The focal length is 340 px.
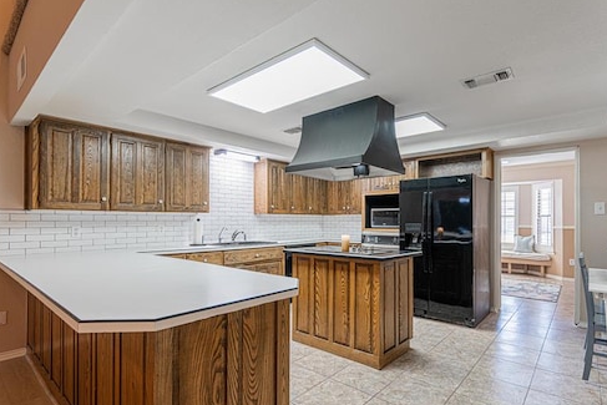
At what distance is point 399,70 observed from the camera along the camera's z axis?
2.59 m

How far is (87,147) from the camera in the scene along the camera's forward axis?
3561 mm

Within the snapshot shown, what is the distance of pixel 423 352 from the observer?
3046 millimetres

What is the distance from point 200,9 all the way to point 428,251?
3581 mm

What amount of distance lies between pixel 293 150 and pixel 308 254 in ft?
7.98

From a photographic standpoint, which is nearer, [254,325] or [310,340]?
[254,325]

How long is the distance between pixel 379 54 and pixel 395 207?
313cm

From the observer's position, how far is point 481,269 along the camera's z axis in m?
4.04

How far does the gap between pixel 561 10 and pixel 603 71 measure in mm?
1136

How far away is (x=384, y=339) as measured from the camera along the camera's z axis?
2767 millimetres

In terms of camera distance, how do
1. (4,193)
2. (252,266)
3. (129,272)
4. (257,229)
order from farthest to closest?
(257,229) → (252,266) → (4,193) → (129,272)

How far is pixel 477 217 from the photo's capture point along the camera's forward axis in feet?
13.1

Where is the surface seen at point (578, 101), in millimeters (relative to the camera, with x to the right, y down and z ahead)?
(2681, -976, 3111)

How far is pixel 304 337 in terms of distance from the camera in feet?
10.9

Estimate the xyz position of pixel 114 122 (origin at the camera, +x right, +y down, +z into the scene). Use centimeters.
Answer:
(-184, -77, 354)

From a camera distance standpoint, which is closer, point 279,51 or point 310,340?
point 279,51

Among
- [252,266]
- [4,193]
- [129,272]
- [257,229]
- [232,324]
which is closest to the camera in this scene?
[232,324]

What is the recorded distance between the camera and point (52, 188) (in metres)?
3.32

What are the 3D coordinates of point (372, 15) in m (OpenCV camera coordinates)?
(0.39, -1.04, 1.92)

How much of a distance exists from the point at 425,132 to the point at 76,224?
4.11 m

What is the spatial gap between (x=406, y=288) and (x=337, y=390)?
3.94ft

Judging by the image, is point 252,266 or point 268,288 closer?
point 268,288

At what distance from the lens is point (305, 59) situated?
2444 mm
